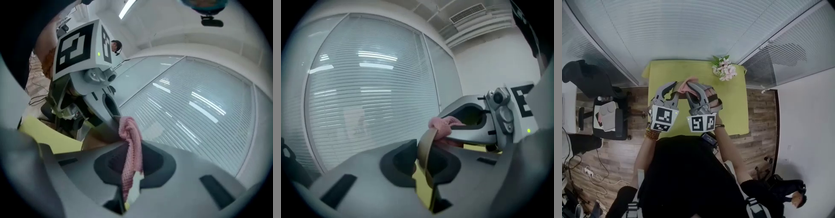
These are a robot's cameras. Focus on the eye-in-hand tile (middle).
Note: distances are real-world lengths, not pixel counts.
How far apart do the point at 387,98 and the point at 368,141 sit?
28.9 centimetres

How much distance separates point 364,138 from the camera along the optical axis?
28.7 cm

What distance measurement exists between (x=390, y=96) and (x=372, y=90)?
0.405 ft

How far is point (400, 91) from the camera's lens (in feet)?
1.462

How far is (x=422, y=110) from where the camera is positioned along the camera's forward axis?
558mm

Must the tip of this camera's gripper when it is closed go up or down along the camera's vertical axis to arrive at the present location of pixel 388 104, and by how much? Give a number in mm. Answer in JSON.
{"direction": "up", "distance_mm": 81}

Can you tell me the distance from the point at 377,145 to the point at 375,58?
57.6cm

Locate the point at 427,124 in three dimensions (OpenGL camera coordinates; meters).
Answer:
(0.084, -0.150, -0.579)

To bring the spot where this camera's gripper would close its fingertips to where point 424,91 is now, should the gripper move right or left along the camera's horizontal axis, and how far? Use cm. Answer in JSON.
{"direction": "right", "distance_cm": 5.7}

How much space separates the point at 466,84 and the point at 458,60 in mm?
688

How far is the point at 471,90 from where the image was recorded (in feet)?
3.744

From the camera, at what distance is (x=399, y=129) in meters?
0.423

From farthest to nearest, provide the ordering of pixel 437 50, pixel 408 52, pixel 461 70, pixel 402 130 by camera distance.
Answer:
1. pixel 461 70
2. pixel 437 50
3. pixel 408 52
4. pixel 402 130

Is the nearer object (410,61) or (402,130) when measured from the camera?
(402,130)

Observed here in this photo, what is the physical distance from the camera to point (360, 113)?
0.288m

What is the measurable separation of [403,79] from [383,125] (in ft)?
1.192

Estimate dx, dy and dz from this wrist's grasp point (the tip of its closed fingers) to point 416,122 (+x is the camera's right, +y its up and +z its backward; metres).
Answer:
(-0.017, -0.062, -0.404)

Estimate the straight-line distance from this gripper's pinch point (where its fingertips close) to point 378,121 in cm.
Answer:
34.1

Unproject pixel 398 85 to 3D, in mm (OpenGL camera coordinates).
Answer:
(-140, 162, -438)

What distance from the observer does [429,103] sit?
620 mm

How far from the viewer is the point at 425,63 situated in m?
0.633

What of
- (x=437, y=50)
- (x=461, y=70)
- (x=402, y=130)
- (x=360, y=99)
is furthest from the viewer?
(x=461, y=70)

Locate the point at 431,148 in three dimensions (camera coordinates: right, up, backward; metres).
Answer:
(0.017, -0.053, -0.076)

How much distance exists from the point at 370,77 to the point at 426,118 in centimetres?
54.2

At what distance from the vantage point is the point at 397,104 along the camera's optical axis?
1.404ft

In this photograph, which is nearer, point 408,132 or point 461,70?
point 408,132

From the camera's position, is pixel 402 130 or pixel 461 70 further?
pixel 461 70
